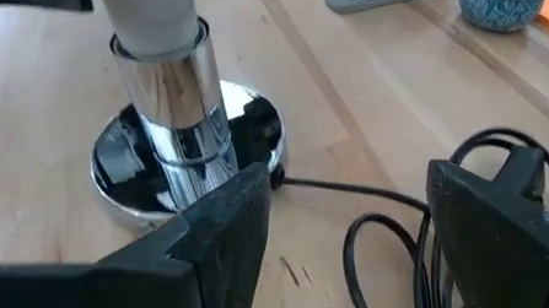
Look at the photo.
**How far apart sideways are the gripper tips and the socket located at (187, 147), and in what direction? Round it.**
Left 7 centimeters

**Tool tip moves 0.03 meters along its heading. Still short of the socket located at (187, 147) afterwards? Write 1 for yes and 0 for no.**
1

